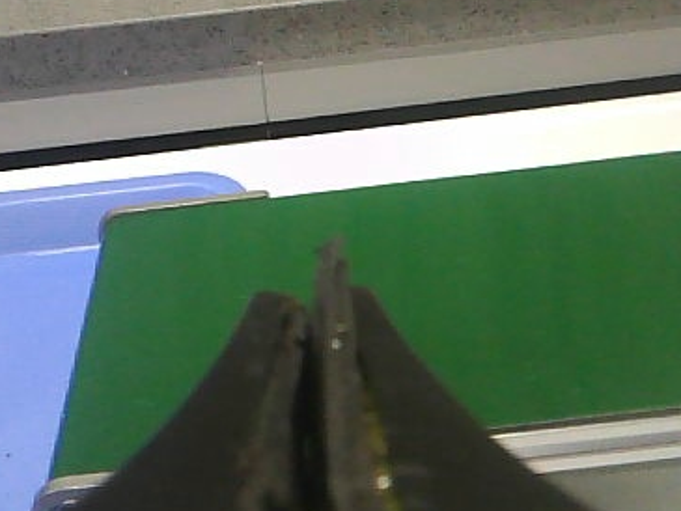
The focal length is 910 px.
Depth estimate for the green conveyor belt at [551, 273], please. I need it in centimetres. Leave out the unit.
37.3
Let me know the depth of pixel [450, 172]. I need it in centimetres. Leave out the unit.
56.5
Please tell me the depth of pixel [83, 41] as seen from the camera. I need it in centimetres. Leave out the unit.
55.6
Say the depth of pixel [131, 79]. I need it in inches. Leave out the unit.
22.7
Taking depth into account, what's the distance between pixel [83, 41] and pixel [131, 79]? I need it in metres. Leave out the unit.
0.039
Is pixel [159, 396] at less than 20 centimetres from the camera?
nope
